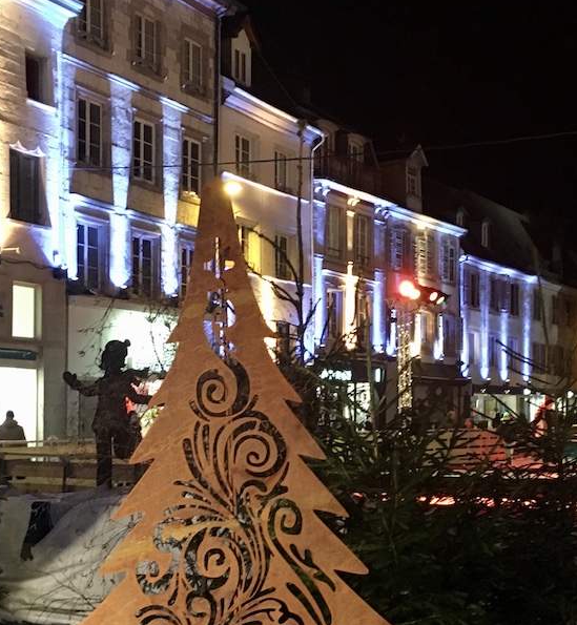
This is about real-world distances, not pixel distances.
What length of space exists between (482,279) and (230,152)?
867 inches

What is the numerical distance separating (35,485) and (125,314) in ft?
52.6

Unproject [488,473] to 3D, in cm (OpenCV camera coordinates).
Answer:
(98, 79, 562)

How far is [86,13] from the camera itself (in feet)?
87.5

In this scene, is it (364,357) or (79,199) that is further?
(79,199)

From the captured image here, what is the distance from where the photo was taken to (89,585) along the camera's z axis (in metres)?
7.26

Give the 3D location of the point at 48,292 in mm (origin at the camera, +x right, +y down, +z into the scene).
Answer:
(-5097, -427, 24646)

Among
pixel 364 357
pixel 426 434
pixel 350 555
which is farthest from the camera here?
pixel 364 357

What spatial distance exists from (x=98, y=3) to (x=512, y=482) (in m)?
23.6

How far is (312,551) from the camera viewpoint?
4.53m

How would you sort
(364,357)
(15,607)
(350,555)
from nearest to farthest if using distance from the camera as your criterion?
(350,555)
(364,357)
(15,607)

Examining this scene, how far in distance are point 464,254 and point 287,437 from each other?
45.4 m

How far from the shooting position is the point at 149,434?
476 cm

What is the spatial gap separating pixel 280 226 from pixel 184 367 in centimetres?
2991

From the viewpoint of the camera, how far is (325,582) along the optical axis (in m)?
4.46

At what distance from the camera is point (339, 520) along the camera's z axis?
550 cm

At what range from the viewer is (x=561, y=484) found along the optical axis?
557 centimetres

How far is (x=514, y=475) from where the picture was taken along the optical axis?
572 centimetres

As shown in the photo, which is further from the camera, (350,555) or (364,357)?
(364,357)

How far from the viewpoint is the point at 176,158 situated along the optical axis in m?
29.5

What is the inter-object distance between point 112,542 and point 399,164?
38205 millimetres

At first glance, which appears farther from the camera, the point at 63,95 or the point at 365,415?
the point at 63,95

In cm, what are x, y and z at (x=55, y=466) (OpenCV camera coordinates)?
(-244, 161, 1211)
